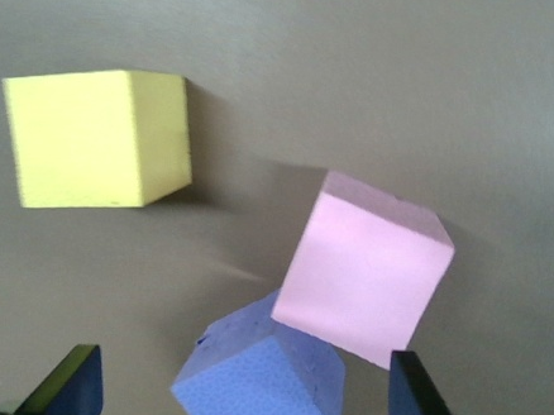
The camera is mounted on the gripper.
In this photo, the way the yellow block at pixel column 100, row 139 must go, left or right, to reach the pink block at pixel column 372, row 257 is right.
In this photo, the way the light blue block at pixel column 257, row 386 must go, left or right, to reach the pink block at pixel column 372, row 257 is right.
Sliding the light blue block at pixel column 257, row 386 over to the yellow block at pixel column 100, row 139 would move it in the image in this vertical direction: up.
